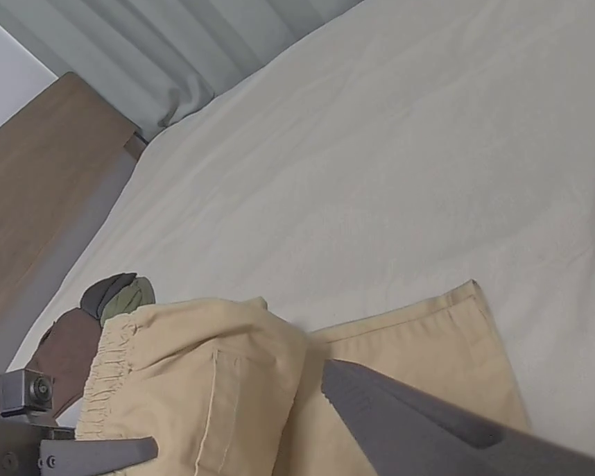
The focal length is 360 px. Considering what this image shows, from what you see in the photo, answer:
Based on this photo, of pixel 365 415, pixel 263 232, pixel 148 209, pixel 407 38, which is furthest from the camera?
pixel 148 209

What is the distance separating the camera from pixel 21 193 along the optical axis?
88.6 centimetres

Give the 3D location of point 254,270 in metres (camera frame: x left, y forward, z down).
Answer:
(0.057, 0.495, 0.044)

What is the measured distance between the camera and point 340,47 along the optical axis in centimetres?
83.5

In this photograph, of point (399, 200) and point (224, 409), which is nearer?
point (224, 409)

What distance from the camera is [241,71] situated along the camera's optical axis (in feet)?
3.964

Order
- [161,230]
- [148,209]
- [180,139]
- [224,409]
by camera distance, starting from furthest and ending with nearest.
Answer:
[180,139] > [148,209] > [161,230] > [224,409]

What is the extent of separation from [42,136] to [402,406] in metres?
1.330

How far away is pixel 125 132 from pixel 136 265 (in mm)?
869

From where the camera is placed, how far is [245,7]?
3.332ft

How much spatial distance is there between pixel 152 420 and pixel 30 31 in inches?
59.29

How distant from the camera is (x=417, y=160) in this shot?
1.466ft

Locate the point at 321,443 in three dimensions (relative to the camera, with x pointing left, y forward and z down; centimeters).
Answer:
(-2.7, 27.4, 15.6)

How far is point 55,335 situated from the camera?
0.569m

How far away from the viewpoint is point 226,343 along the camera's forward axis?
223 mm

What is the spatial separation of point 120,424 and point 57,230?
1.032m

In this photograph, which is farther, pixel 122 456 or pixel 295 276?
pixel 295 276

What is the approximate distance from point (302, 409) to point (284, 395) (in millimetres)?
60

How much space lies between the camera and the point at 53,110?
1046 millimetres

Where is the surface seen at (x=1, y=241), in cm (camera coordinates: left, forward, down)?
(83.3, 79.9, 3.5)

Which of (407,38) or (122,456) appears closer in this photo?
(122,456)

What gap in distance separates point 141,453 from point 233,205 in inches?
19.84

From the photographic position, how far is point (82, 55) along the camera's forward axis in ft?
3.566
